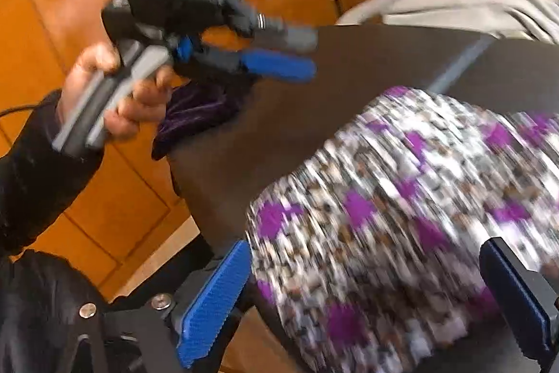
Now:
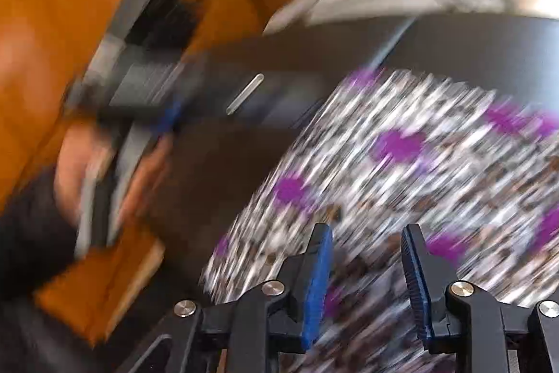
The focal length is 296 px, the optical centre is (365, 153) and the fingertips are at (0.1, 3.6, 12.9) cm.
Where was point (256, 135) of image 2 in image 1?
[303, 118]
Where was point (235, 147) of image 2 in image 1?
[281, 124]
